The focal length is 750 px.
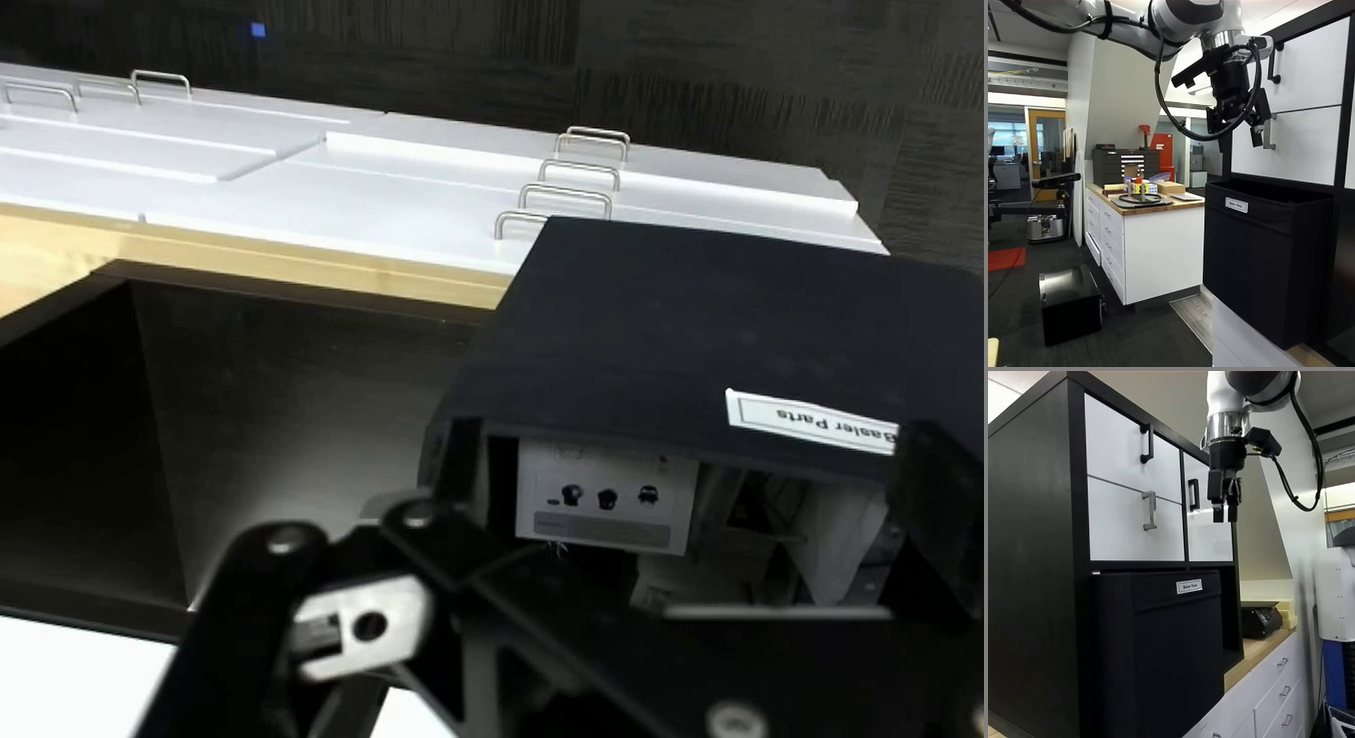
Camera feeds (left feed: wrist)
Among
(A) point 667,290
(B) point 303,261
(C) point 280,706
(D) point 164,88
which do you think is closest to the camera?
(C) point 280,706

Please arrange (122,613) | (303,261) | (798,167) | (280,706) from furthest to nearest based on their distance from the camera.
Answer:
1. (798,167)
2. (303,261)
3. (122,613)
4. (280,706)

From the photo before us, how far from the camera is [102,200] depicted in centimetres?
79.4

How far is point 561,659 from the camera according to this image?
0.081 metres

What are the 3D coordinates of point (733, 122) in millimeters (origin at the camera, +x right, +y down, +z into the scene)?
(469, -479, 1429)

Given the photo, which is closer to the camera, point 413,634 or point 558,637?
point 558,637

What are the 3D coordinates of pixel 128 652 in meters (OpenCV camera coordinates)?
(-0.156, 0.122, 0.338)

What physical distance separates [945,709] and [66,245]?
810 mm

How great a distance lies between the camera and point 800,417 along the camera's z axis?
0.997 ft

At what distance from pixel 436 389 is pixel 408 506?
577 millimetres

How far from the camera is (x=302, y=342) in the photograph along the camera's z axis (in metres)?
0.697

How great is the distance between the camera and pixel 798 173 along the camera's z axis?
123.1cm

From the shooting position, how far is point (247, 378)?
2.389ft

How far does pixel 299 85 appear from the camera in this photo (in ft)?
5.218

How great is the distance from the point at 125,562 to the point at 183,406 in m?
0.162

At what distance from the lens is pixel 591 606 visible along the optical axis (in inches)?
3.45

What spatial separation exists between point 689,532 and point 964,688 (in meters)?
0.446

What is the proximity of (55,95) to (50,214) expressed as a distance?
662mm

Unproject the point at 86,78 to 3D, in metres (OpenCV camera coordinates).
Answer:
(-0.738, -0.532, 1.444)

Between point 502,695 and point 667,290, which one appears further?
point 667,290

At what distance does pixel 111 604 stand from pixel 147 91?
125.9 centimetres

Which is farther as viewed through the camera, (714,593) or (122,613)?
(714,593)

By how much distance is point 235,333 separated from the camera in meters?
0.707
